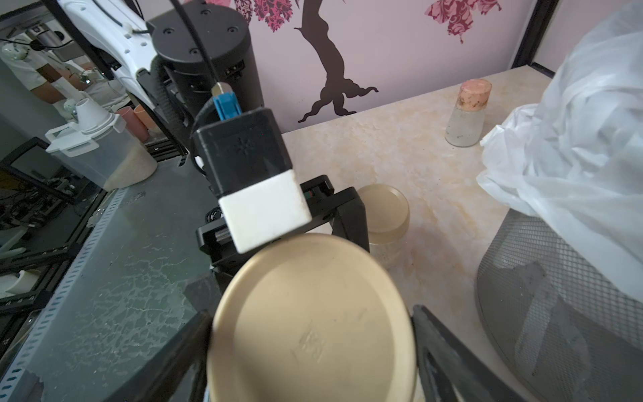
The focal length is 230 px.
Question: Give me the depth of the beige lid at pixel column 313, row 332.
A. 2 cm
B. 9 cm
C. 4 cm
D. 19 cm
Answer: B.

